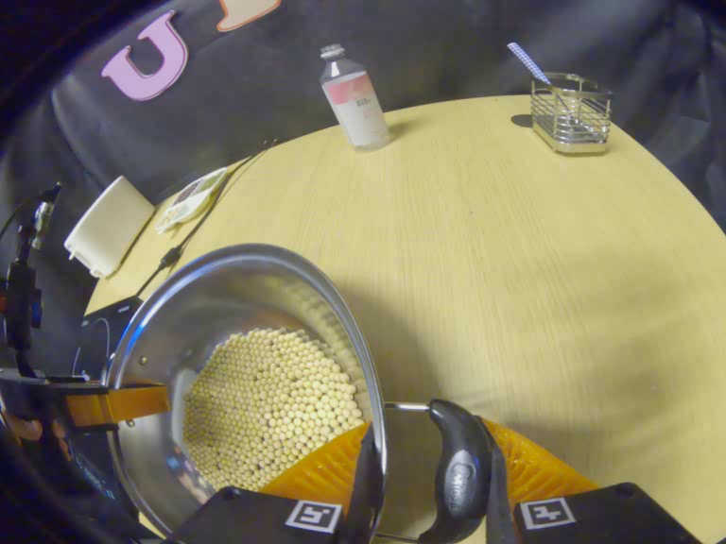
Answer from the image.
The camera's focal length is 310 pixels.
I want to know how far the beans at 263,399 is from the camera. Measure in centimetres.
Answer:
21.2 centimetres.
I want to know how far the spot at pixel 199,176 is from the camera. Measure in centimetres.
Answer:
67.4 centimetres.
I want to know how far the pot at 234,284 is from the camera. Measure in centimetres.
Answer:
23.4 centimetres.
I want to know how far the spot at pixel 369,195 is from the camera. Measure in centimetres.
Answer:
33.5 centimetres.
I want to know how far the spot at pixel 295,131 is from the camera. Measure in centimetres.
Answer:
57.3 centimetres.
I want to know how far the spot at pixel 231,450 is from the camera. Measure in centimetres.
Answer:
19.1 centimetres.
